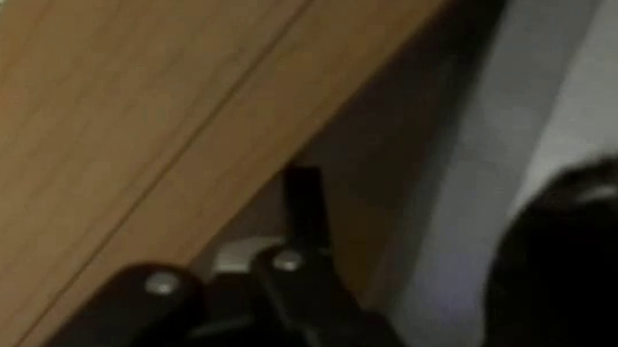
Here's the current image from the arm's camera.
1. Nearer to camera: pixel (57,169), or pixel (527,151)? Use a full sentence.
Looking at pixel (57,169) and pixel (527,151), what sits nearer the lens is pixel (527,151).
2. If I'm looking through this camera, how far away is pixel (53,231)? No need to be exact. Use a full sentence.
From the viewpoint of this photo, pixel (53,231) is 19 centimeters away.
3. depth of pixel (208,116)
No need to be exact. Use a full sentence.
Pixel (208,116) appears at a camera distance of 16 centimeters.
